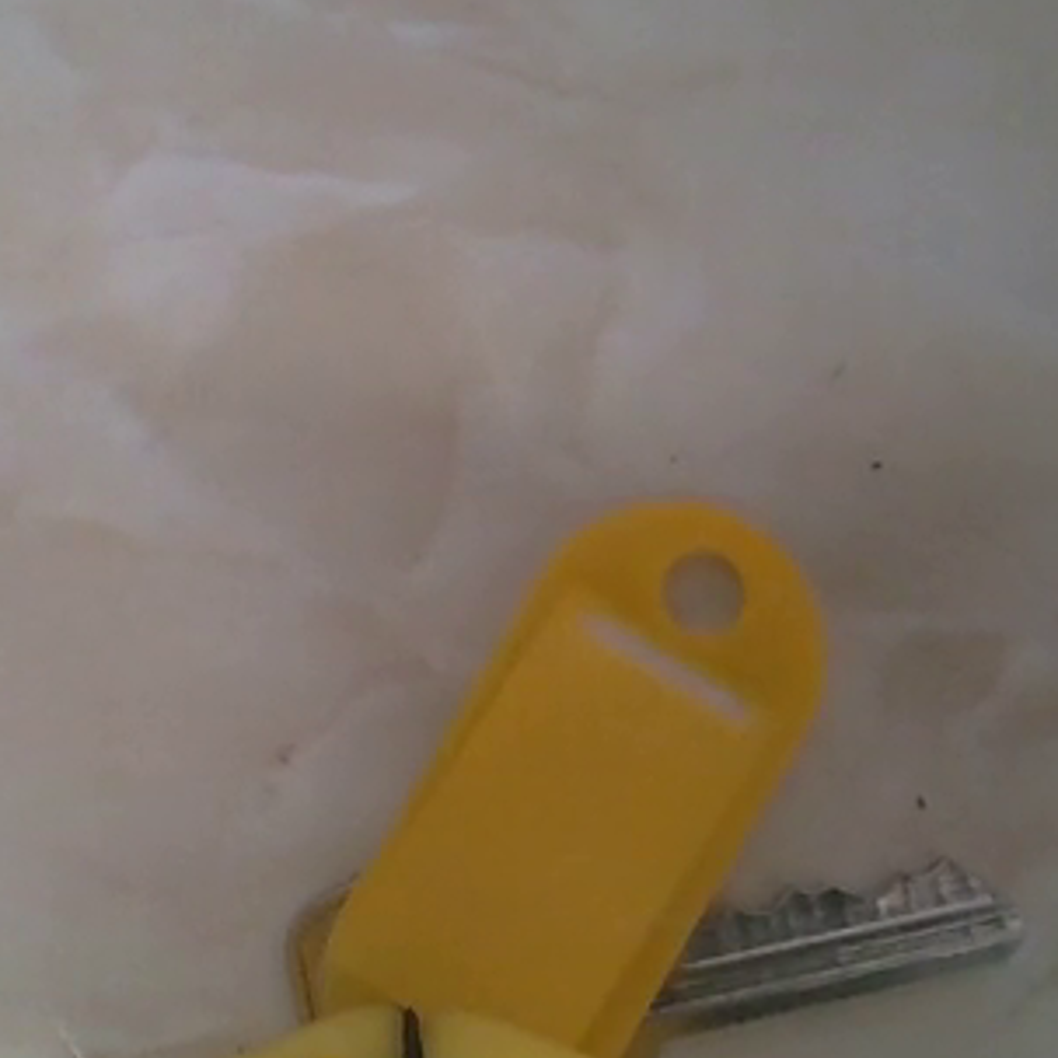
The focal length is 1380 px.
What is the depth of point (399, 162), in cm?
10.2
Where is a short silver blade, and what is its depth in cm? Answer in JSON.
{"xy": [853, 937], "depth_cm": 10.0}
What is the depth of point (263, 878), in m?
0.100
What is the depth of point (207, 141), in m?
0.102
